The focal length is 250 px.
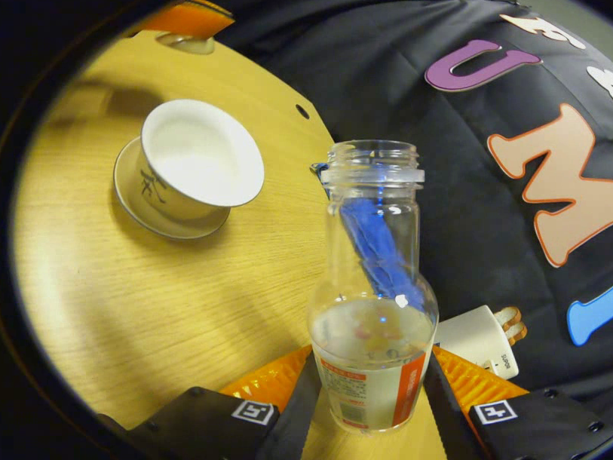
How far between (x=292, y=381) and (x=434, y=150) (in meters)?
0.493

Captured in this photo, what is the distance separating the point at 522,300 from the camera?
12.42 inches

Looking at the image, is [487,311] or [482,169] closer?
[487,311]

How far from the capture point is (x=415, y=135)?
1.432 ft

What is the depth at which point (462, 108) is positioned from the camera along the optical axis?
1.205 ft

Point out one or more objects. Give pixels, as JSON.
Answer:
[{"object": "water bottle", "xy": [372, 297]}]

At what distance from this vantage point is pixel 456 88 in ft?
1.108

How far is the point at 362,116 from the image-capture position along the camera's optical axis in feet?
1.674

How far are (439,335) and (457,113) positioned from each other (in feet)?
1.644

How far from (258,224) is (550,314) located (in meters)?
0.570

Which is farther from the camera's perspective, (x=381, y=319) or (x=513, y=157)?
(x=513, y=157)

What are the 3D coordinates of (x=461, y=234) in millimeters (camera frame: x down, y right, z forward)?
(6, 293, 392)

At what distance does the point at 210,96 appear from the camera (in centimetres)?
27.5

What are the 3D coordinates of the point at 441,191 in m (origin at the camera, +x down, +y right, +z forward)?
(-0.089, 0.258, 0.413)

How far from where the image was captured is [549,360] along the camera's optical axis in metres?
0.251

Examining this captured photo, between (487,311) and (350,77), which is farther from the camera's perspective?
(350,77)

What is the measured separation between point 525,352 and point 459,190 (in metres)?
0.451

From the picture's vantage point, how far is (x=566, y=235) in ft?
0.830
